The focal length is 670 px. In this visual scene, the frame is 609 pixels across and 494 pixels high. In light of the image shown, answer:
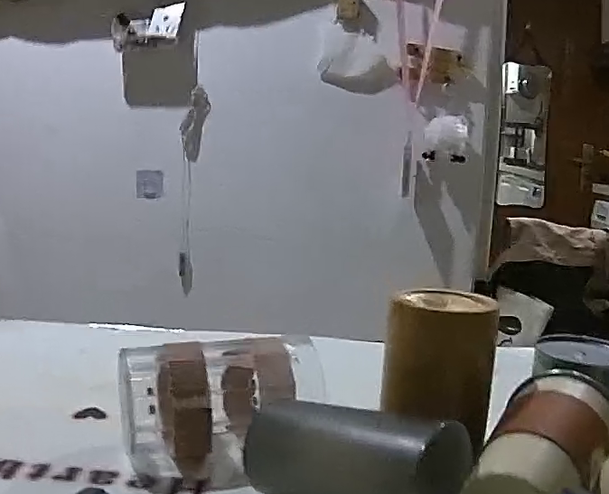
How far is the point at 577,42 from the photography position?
3199 mm

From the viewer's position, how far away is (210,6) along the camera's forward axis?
4.076 feet

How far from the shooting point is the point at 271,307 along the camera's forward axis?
131.6 centimetres

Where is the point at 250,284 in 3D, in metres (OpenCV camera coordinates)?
(-0.105, 0.072, 1.313)

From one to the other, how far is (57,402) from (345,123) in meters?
0.885

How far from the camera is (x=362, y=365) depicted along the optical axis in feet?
2.071

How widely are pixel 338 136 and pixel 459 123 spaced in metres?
0.229

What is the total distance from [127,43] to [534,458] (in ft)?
3.776

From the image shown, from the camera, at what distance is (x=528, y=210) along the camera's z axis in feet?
10.894

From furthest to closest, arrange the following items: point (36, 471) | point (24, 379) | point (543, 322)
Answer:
point (543, 322) → point (24, 379) → point (36, 471)

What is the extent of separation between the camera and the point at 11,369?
563 mm

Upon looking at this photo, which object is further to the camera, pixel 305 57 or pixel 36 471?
pixel 305 57

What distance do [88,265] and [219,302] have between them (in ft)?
0.929

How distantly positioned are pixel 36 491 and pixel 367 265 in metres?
0.987

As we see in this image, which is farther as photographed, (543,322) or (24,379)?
(543,322)

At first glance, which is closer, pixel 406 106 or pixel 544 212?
pixel 406 106

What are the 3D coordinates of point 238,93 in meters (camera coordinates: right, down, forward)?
(-0.128, -0.295, 1.265)

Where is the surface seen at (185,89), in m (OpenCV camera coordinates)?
(-0.230, -0.307, 1.268)

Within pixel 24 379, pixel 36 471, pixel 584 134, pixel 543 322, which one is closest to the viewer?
pixel 36 471

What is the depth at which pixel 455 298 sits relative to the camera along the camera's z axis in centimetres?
40.0

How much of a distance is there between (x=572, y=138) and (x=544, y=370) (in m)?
3.176

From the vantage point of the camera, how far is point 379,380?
0.593 metres

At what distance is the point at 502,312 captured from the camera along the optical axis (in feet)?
4.172
